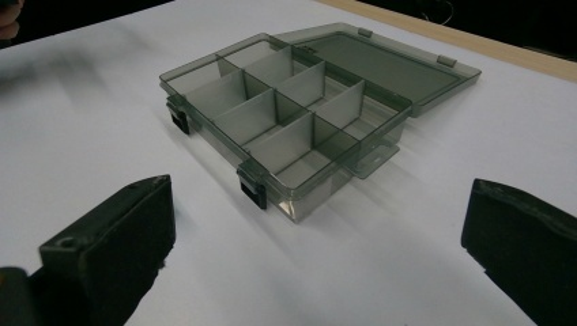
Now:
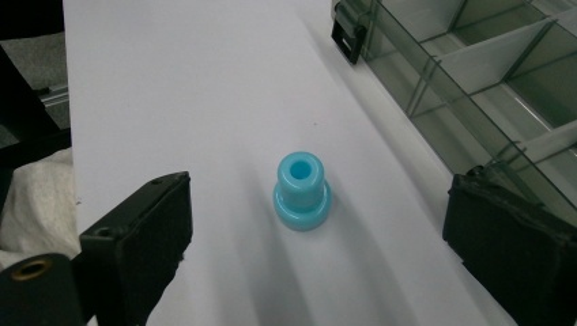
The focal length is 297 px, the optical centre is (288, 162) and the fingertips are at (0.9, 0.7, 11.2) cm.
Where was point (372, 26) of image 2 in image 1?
[187, 111]
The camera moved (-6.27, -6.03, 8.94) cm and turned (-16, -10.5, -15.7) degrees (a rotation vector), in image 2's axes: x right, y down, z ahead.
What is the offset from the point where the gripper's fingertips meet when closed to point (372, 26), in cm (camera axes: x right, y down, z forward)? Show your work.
Match in image 1: (187, 111)
Lens distortion: small
Without the rotation = (187, 111) rotated by (16, 10.5, 15.7) degrees = (267, 3)
Shift in x = 267 − 372 = -105 px
Pixels from centre = 267 − 288 = -21 px
Depth = (focal length × move right − pixels from centre × move ahead) ÷ shift = (297 × (-6.27) − (-21) × 8.94) ÷ (-105) = (-1862.19 − (-187.74)) ÷ (-105) = -1674.45 ÷ (-105) = 15.9 cm
Right of the camera = (x − centre x) × depth ÷ focal length = (372 − 288) × 15.9 ÷ 297 = 4.5 cm
Down from the camera = (y − centre y) × depth ÷ focal length = (26 − 162) × 15.9 ÷ 297 = -7.3 cm
From the fingertips = (right, down, depth) − fingertips = (4.5, -7.3, 15.9) − (0.9, 0.7, 11.2) = (3.6, -8.0, 4.7) cm
Would the fingertips close on that exact spot? no
